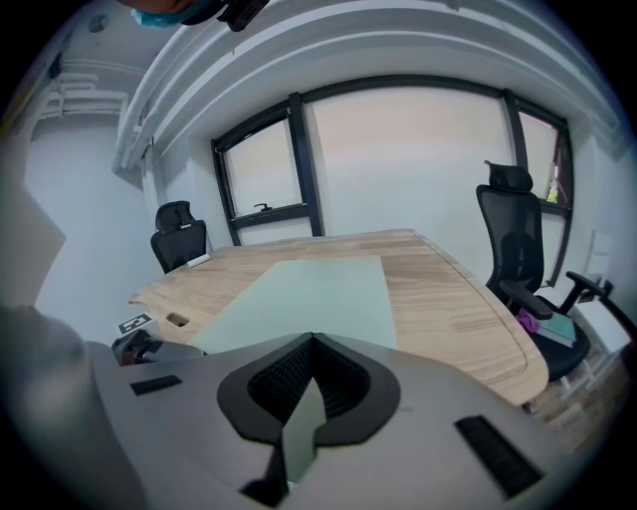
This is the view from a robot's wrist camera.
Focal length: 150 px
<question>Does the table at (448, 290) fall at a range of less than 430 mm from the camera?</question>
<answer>Yes.</answer>
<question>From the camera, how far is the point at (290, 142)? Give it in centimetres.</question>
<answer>About 93.0 cm from the camera.</answer>
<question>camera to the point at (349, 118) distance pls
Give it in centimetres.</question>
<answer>That's 76.9 cm.</answer>
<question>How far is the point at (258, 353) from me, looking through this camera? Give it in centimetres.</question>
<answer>It's about 7.6 cm away.</answer>
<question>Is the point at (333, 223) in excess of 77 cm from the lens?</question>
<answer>Yes.</answer>
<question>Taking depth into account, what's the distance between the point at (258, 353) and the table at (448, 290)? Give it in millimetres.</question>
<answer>About 321 mm apart.</answer>
